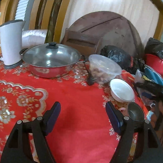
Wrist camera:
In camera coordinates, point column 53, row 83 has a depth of 29.5cm.
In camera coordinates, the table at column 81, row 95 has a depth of 28.6cm.
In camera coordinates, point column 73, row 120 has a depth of 20.5cm.
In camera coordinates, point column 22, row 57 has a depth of 23.4cm.
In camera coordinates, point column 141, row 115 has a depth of 22.5cm.
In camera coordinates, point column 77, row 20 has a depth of 69.9cm.
